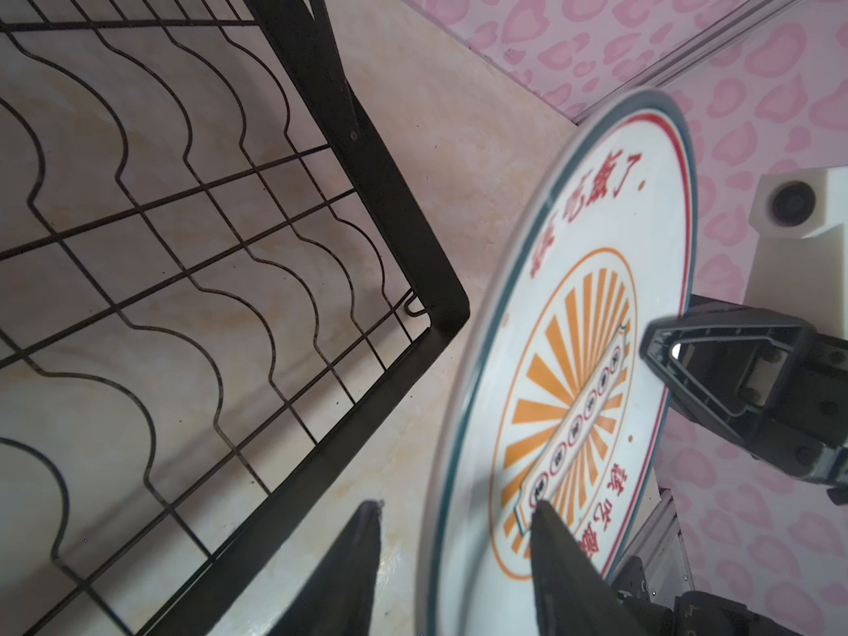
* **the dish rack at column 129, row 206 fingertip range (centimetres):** 22.9
